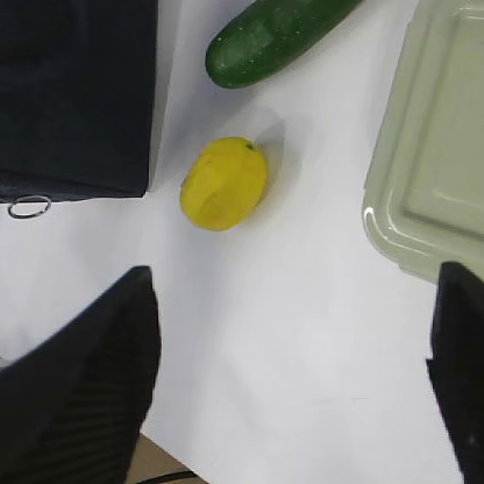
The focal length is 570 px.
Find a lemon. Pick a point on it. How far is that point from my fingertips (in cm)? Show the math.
Where the fingertips would meet: pixel (291, 303), depth ≈ 12.1 cm
Lemon: pixel (222, 187), depth ≈ 35.7 cm
Forward = object depth − fingertip depth = 35.7 − 12.1 = 23.6 cm
Right of the fingertips ≈ -4.6 cm
Down from the fingertips ≈ -2.3 cm
Total distance = √(forward² + right² + down²) = √(23.6² + (-4.6)² + (-2.3)²) = 24.2 cm
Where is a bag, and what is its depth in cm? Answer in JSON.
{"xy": [40, 13], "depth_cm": 35.0}
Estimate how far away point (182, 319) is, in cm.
42.2
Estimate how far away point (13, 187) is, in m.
0.348
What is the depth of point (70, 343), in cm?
8.6
